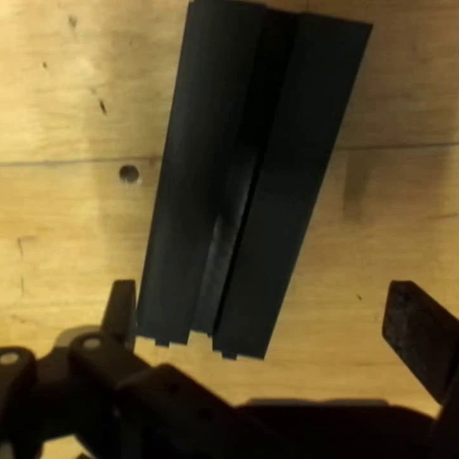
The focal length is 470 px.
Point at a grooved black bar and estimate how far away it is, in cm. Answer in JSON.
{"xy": [332, 39], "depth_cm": 15.6}
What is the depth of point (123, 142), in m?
0.217
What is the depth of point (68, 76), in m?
0.207
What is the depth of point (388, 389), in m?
0.263
